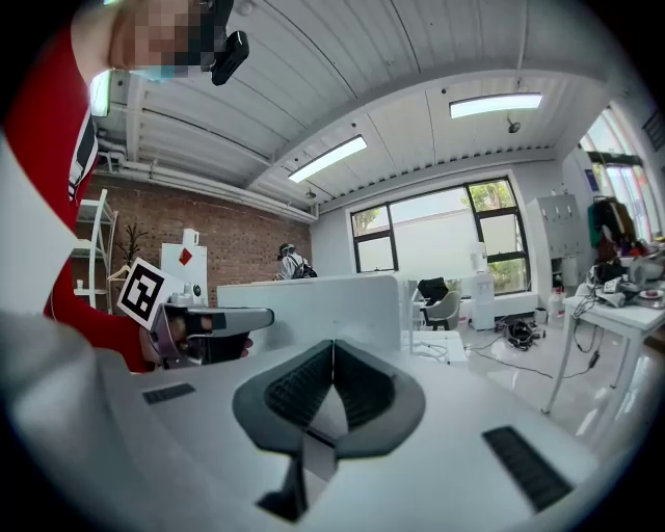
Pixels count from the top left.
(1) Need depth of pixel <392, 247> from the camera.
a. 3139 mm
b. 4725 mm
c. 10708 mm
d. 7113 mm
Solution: a. 3139 mm
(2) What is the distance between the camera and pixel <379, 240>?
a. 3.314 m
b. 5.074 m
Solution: a. 3.314 m
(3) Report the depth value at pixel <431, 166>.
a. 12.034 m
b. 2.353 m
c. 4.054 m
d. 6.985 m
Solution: b. 2.353 m
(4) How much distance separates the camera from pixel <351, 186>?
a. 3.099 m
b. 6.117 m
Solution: a. 3.099 m
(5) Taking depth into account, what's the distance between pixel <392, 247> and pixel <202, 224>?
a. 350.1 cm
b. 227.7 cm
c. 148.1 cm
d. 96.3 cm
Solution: a. 350.1 cm
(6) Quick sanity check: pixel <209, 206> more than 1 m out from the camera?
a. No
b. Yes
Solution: b. Yes
